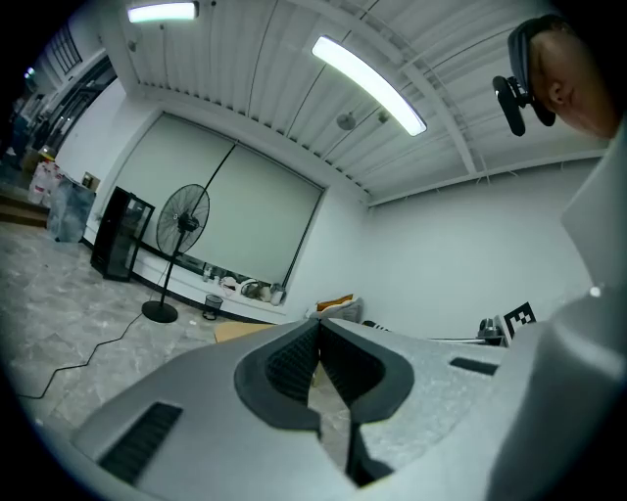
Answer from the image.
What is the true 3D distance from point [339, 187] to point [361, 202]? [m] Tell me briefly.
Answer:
approx 0.57 m
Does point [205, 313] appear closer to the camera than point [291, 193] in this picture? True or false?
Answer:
true
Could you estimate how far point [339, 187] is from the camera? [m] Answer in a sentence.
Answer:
That's 2.52 m.
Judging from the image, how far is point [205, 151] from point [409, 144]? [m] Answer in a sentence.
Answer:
It comes to 2.91 m.
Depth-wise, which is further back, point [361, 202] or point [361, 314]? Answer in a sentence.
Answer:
My answer is point [361, 202].
